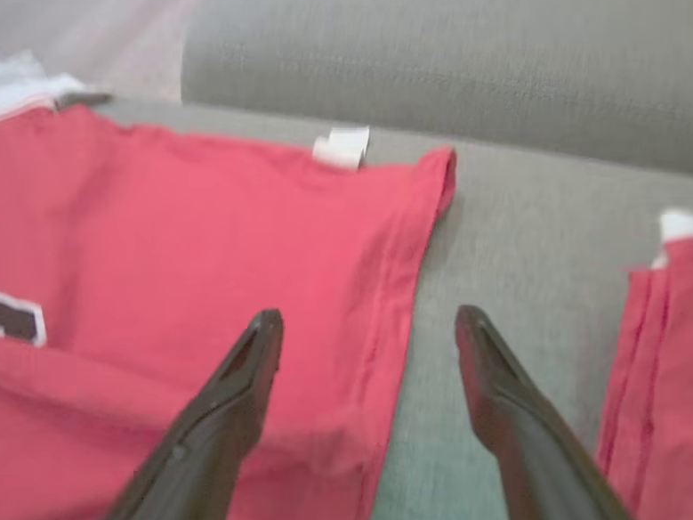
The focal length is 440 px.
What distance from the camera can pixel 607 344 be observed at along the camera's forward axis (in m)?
0.175

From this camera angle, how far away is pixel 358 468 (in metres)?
0.139

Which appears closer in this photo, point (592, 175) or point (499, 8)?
point (592, 175)

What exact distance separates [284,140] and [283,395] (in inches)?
6.79

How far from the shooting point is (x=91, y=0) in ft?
3.867

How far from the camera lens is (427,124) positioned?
380 millimetres

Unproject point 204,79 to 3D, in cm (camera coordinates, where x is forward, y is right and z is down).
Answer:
(42.4, -13.3, -16.9)

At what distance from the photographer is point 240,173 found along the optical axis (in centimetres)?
24.2

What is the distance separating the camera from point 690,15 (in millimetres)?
372

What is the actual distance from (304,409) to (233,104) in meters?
0.344

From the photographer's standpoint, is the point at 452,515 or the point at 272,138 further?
the point at 272,138

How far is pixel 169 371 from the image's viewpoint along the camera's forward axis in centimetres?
16.2

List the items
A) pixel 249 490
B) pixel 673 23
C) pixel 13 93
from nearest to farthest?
pixel 249 490 < pixel 13 93 < pixel 673 23

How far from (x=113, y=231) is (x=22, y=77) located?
0.717 ft

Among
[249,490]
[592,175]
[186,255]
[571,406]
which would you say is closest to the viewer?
[249,490]

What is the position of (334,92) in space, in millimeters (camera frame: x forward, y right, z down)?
(390, -9, -146)

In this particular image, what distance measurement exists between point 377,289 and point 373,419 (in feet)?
0.185

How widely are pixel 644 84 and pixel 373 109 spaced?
215mm

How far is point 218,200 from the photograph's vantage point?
23.1cm

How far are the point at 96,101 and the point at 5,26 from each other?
1159 millimetres

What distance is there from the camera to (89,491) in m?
0.130

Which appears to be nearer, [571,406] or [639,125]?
[571,406]

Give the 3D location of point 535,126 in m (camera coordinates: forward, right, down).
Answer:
(0.357, 0.155, -0.108)
